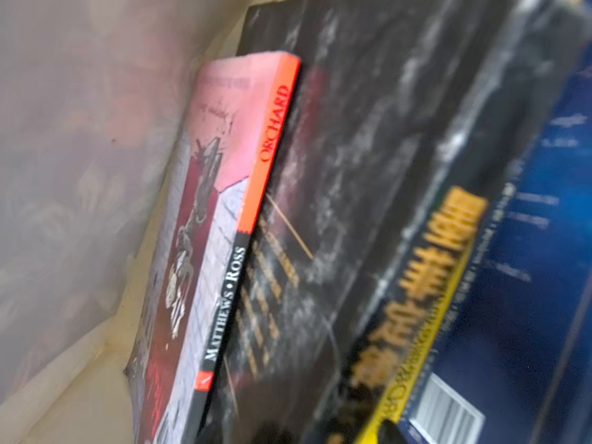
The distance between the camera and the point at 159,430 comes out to 13.7 cm.
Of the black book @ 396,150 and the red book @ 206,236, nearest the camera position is the black book.
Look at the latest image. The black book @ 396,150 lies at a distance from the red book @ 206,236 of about 8.1 cm.
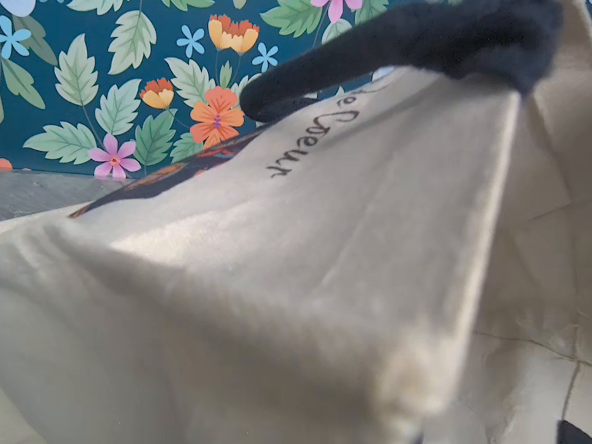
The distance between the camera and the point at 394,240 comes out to 5.4 cm.
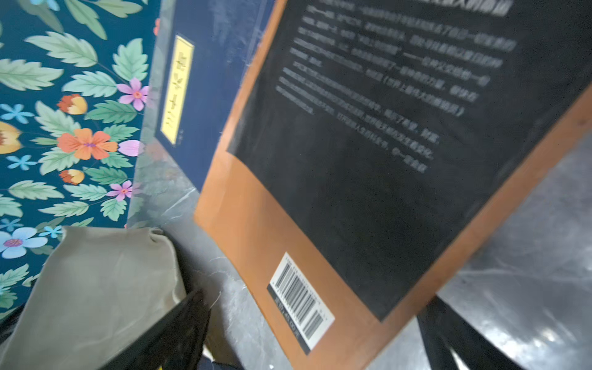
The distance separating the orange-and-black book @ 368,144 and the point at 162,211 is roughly 41.0 cm.
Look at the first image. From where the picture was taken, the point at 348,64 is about 8.4 cm away.
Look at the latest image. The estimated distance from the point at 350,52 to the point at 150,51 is 44.7 cm.
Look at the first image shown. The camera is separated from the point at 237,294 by 10.8 cm.
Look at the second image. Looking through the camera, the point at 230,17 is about 46.8 cm away.
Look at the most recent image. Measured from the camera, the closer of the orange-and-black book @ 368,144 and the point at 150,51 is the orange-and-black book @ 368,144.
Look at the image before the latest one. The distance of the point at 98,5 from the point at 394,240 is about 47.3 cm.
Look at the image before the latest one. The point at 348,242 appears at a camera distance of 5.6 cm.
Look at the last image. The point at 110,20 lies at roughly 33.1 cm from the camera.
